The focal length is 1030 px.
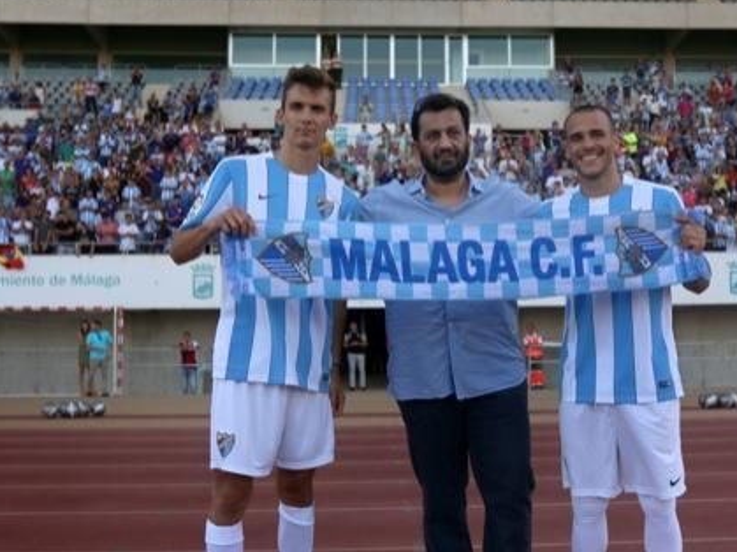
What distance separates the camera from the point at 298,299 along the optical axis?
180 inches

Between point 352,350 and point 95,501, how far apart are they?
43.8ft

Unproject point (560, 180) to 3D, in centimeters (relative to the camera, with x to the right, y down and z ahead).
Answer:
(436, -218, 2304)

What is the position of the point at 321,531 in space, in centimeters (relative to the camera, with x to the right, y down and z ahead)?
(-35, 191, 781)

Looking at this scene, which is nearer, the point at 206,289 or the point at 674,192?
the point at 674,192

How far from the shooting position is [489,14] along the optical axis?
3394 centimetres

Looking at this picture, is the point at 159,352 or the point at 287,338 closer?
the point at 287,338

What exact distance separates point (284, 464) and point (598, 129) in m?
2.03

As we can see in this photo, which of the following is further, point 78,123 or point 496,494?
point 78,123

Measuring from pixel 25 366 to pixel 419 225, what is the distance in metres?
20.1

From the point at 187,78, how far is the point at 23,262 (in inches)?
541

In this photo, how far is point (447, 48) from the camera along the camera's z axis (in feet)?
113

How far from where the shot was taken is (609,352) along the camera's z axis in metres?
4.46

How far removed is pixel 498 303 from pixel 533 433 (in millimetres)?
10075

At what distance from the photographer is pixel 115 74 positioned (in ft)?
115

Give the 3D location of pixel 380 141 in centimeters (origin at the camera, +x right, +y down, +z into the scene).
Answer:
(33, -356, 2703)

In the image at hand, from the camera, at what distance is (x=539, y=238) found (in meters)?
4.72

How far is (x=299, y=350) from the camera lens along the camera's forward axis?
4498 millimetres

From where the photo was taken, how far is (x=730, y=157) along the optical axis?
2745 cm

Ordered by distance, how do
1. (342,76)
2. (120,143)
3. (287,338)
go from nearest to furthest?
(287,338), (120,143), (342,76)

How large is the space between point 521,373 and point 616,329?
0.48m

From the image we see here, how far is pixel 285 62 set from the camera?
34836mm

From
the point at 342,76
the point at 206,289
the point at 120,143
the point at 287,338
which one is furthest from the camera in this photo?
the point at 342,76
